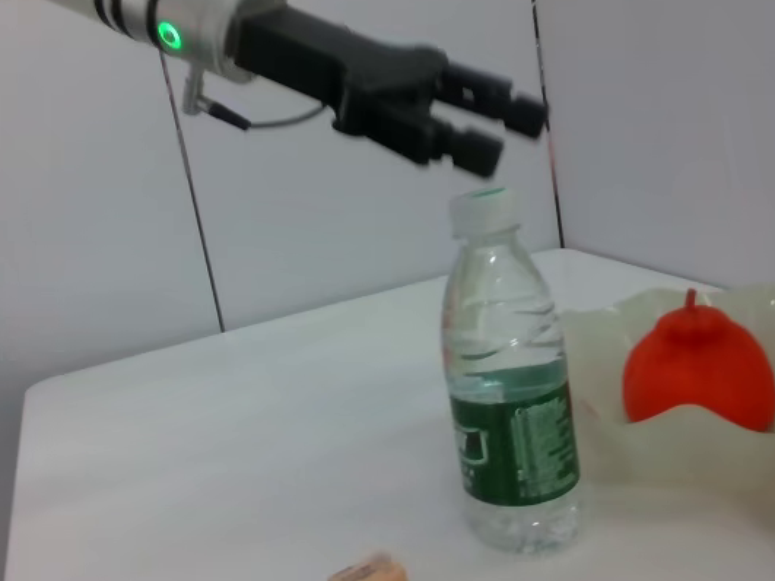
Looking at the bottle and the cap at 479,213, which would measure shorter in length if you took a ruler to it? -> cap
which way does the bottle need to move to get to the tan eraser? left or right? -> left
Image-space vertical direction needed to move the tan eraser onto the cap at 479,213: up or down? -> up
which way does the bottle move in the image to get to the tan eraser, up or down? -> down
